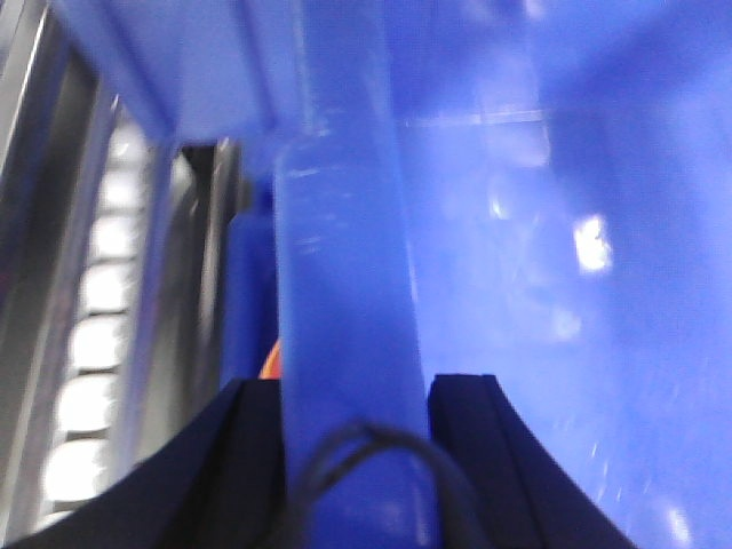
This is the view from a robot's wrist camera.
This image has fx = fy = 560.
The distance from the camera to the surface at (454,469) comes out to 3.2 in.
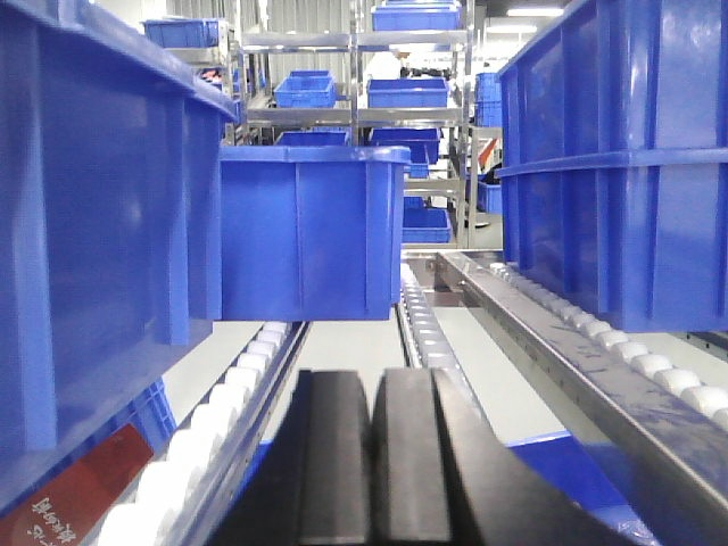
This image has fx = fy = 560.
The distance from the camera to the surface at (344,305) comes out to 22.1 in.
